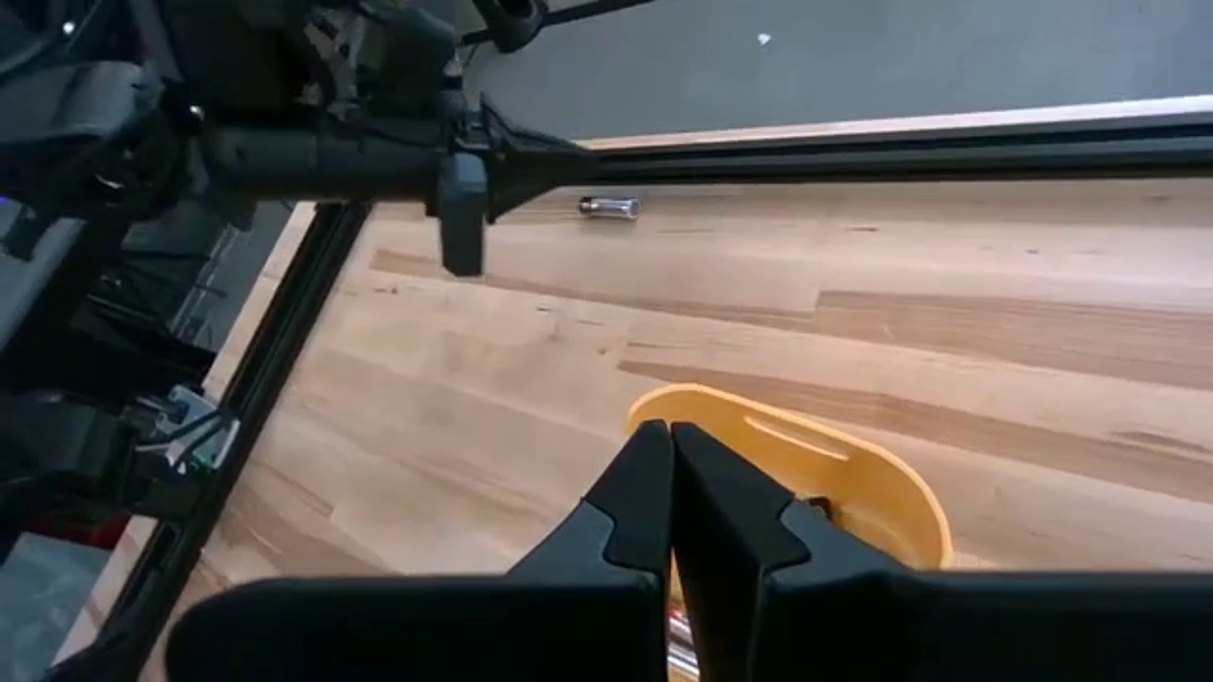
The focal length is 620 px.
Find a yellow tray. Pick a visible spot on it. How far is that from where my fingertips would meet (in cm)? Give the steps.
Where the fingertips would meet: at (678, 445), depth ≈ 10.9 cm
Yellow tray: at (819, 461), depth ≈ 26.3 cm
Forward = object depth − fingertip depth = 26.3 − 10.9 = 15.4 cm
Right of the fingertips ≈ 7.6 cm
Down from the fingertips ≈ 3.3 cm
Distance = √(forward² + right² + down²) = √(15.4² + 7.6² + 3.3²) = 17.5 cm
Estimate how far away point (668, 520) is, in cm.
6.9
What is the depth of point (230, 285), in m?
2.974
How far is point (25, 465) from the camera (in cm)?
46.4
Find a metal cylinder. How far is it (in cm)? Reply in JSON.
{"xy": [596, 207], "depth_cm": 47.2}
